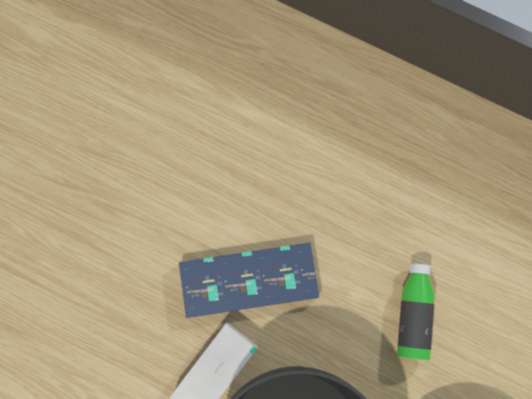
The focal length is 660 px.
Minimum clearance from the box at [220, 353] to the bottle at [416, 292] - 8.2in
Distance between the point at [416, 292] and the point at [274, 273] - 8.4in
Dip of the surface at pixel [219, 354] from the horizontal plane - 0°
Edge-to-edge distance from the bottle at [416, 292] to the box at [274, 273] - 4.9in
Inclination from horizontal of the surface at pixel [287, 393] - 0°
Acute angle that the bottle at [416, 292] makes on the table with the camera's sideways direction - 84°
